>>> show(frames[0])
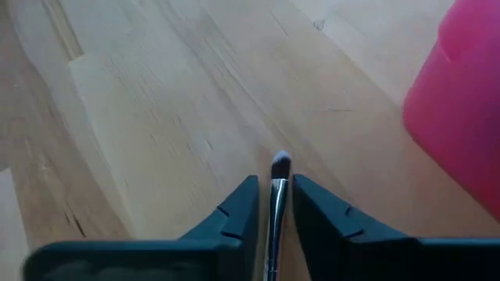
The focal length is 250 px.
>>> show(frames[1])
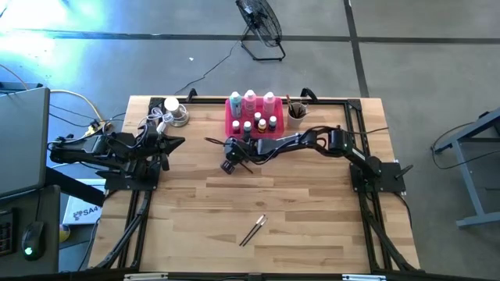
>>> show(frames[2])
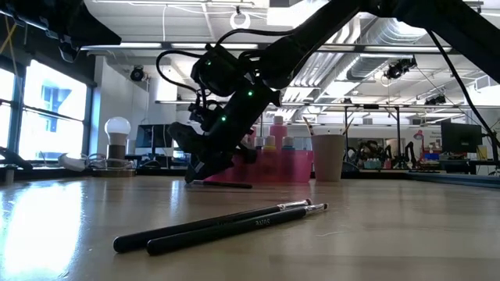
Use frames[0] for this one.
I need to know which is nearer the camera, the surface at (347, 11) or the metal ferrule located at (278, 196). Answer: The metal ferrule located at (278, 196)
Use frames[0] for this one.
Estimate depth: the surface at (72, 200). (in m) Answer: 0.112 meters
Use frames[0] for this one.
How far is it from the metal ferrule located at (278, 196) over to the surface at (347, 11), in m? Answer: 0.105 meters
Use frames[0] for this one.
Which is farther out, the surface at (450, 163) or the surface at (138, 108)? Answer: The surface at (138, 108)
